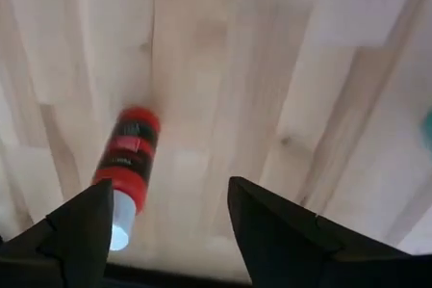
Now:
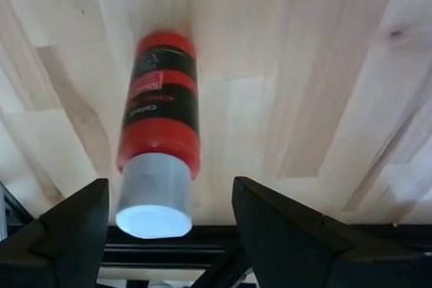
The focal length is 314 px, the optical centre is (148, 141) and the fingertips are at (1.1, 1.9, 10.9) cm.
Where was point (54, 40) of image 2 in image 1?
[53, 101]
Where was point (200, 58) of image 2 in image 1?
[161, 132]
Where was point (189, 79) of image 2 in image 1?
[151, 147]
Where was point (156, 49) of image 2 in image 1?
[135, 120]
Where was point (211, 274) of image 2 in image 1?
out of view
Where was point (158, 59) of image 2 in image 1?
[139, 128]
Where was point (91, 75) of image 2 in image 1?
[77, 129]
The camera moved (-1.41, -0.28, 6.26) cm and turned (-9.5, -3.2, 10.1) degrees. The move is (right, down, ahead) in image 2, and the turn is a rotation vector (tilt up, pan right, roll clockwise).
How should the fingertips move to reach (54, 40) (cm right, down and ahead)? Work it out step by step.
Same point in image 1: (53, 101)
Lens distortion: small
With the camera's turn undone = (53, 101) rotated by (9.5, 3.2, -10.1) degrees = (59, 64)
Disparity in y = 64 - 40 = 24 px
Pixels from centre = 64 - 141 = -77 px
Depth = (focal length * move down - pixels from centre * move ahead) / disparity = (314 * (-0.28) - (-77) * 6.26) / 24 = (-87.92 - (-482.02)) / 24 = 394.1 / 24 = 16.4 cm
Right of the camera = (x - centre x) * depth / focal length = (54 - 148) * 16.4 / 314 = -4.9 cm
Down from the camera = (y - centre y) * depth / focal length = (40 - 141) * 16.4 / 314 = -5.3 cm
Offset = (right, down, depth) - fingertips = (-4.9, -5.3, 16.4) - (1.1, 1.9, 10.9) = (-6.0, -7.2, 5.5) cm
Between the fingers? no
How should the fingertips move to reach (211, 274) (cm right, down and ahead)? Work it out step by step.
Same point in image 1: out of view, so can't triangulate
Estimated depth ≈ 28.9 cm
Right of the camera = (x - centre x) * depth / focal length = (211 - 148) * 28.9 / 314 = 5.8 cm
Down from the camera = (y - centre y) * depth / focal length = (274 - 141) * 28.9 / 314 = 12.2 cm
Offset = (right, down, depth) - fingertips = (5.8, 12.2, 28.9) - (1.1, 1.9, 10.9) = (4.7, 10.3, 18.0) cm
Between the fingers? no
